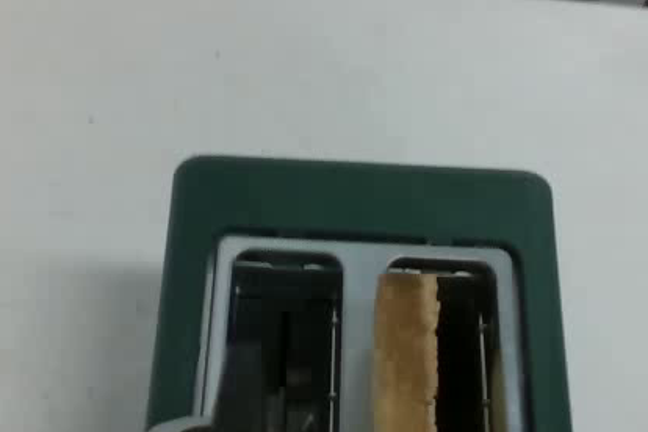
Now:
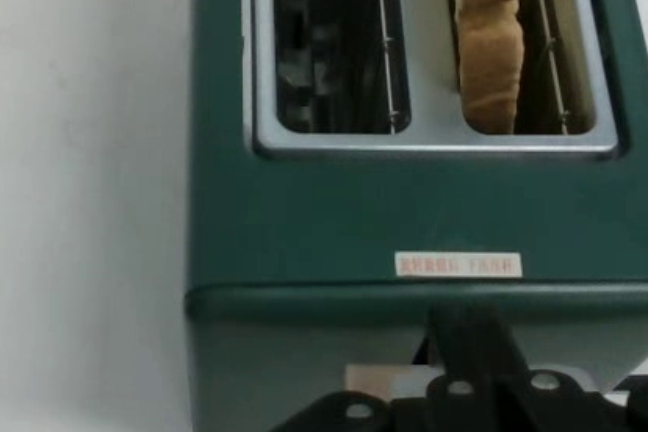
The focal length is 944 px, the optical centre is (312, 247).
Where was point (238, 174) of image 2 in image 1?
out of view
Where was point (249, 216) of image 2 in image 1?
out of view
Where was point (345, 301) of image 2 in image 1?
out of view
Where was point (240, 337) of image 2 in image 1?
out of view
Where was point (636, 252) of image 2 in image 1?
out of view
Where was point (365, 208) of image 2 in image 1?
out of view
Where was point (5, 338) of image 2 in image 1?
out of view
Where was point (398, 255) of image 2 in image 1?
out of view
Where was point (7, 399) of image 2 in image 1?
out of view
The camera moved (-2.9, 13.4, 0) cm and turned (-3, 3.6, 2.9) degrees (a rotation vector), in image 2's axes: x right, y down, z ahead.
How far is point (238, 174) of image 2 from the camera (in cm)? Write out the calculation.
Same point in image 1: out of view, so can't triangulate
Depth by eye: about 23.0 cm
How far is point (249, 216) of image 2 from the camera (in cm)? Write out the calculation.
Same point in image 1: out of view, so can't triangulate
Depth by eye: about 22.5 cm
